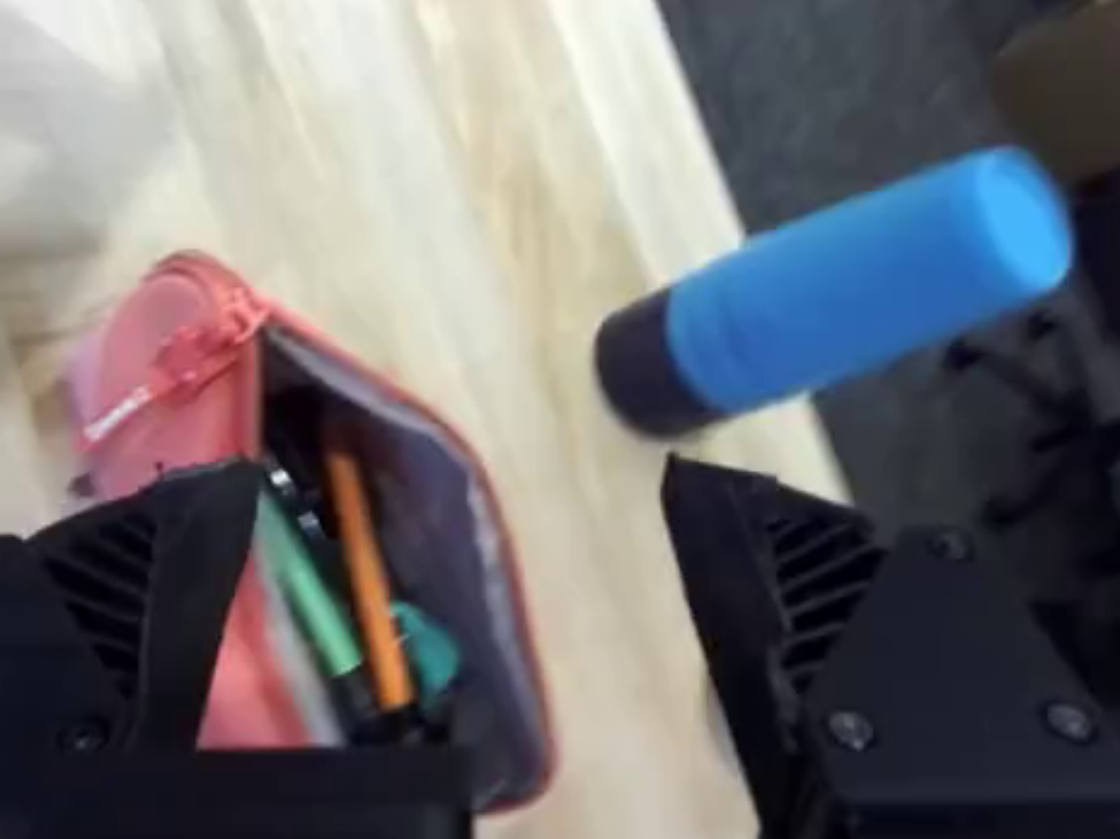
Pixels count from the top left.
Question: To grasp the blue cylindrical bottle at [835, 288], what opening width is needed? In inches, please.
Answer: 2.7in

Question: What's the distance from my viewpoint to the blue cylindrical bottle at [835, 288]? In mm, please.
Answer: 339mm

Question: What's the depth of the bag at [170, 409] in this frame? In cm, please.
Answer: 26.4cm

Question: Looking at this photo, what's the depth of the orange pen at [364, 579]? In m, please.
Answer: 0.317m

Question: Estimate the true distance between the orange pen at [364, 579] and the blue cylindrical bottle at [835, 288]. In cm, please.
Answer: 20.9cm

